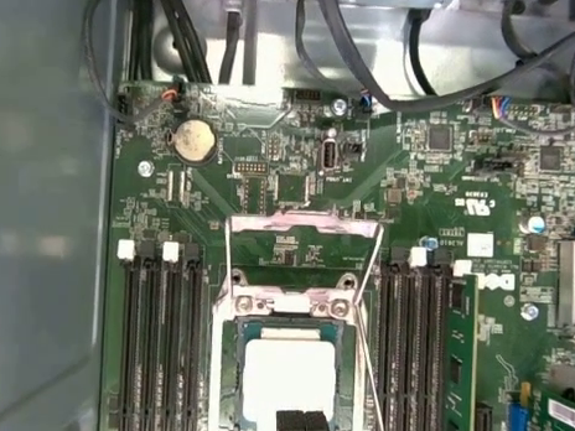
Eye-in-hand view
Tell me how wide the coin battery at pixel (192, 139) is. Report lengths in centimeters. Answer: I'd put it at 2.3 cm.
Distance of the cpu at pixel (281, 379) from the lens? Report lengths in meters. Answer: Roughly 0.232 m from the viewpoint.
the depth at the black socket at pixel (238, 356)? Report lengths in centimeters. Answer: About 23.6 cm.
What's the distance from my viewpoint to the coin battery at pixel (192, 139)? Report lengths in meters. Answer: Depth: 0.238 m.
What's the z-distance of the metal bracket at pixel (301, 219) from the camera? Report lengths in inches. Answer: Roughly 9.6 in from the viewpoint.
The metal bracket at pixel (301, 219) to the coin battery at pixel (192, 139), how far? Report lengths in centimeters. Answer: approx 6.6 cm
